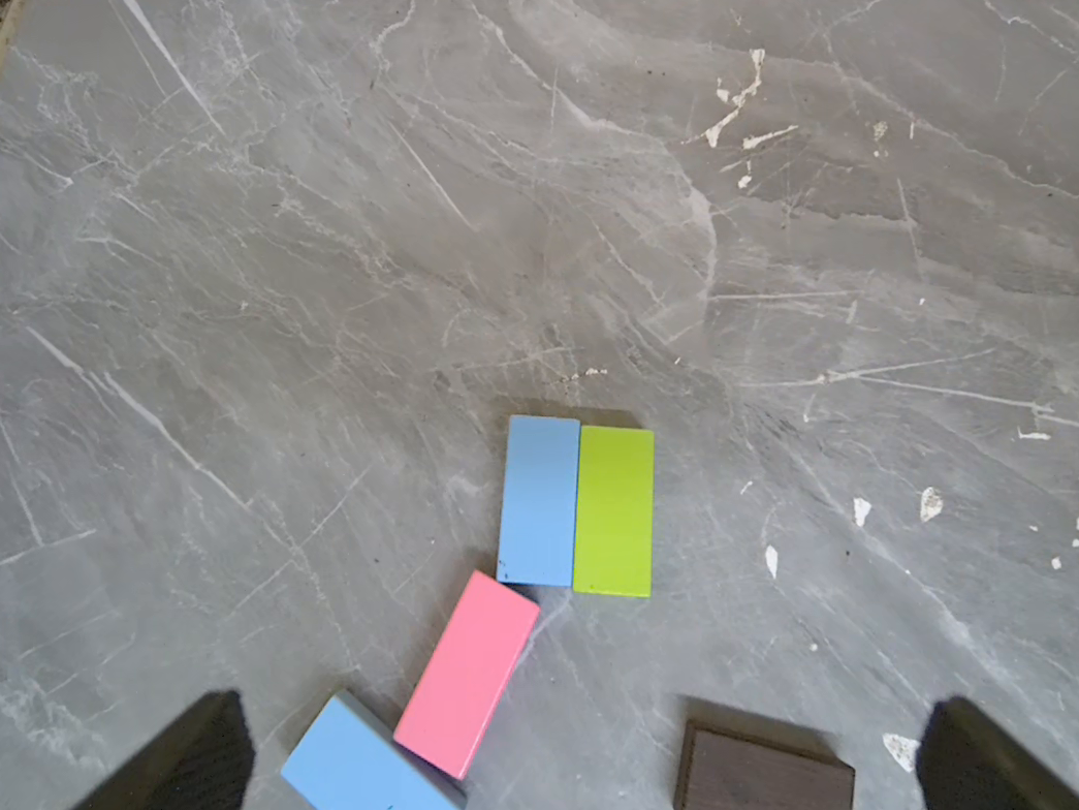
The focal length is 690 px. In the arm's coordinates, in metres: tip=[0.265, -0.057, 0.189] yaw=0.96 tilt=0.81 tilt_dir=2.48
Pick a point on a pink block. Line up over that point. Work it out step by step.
Pink block: at (479, 648)
Spot straight below the gripper: (547, 647)
Gap right in the image: about -0.026 m
Gap up in the image: about 0.000 m
Image right, in the arm's axes = (cos(yaw), sin(yaw)) = (cos(0.96), sin(0.96)) = (0.574, 0.819)
Image up, in the arm's axes = (-sin(yaw), cos(yaw)) = (-0.819, 0.574)
Move = gap right * image right + gap up * image up = -0.026 * (0.574, 0.819) + 0.000 * (-0.819, 0.574) = (-0.015, -0.021) m
New position = tip + move = (0.265, -0.057) + (-0.015, -0.021) = (0.250, -0.078) m
Length of the move = sqrt((-0.015)^2 + (-0.021)^2) = 0.026 m
Lined up to begin with (within 0.02 m)? 0.026 >= 0.02, so no
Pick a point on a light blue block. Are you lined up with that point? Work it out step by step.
Light blue block: at (362, 781)
Spot straight below the gripper: (547, 647)
Gap right in the image: about -0.065 m
Gap up in the image: about -0.039 m
Image right, in the arm's axes = (cos(yaw), sin(yaw)) = (cos(0.96), sin(0.96)) = (0.574, 0.819)
Image up, in the arm's axes = (-sin(yaw), cos(yaw)) = (-0.819, 0.574)
Move = gap right * image right + gap up * image up = -0.065 * (0.574, 0.819) + (-0.039) * (-0.819, 0.574) = (-0.005, -0.076) m
New position = tip + move = (0.265, -0.057) + (-0.005, -0.076) = (0.260, -0.133) m
Length of the move = sqrt((-0.005)^2 + (-0.076)^2) = 0.076 m
Lined up (within 0.02 m)? 0.076 >= 0.02, so no
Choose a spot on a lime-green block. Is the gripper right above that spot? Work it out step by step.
Lime-green block: at (616, 454)
Spot straight below the gripper: (547, 647)
Gap right in the image: about 0.027 m
Gap up in the image: about 0.068 m
Image right, in the arm's axes = (cos(yaw), sin(yaw)) = (cos(0.96), sin(0.96)) = (0.574, 0.819)
Image up, in the arm's axes = (-sin(yaw), cos(yaw)) = (-0.819, 0.574)
Move = gap right * image right + gap up * image up = 0.027 * (0.574, 0.819) + 0.068 * (-0.819, 0.574) = (-0.040, 0.061) m
New position = tip + move = (0.265, -0.057) + (-0.040, 0.061) = (0.225, 0.004) m
Length of the move = sqrt((-0.040)^2 + 0.061^2) = 0.073 m
Lined up (within 0.02 m)? 0.073 >= 0.02, so no
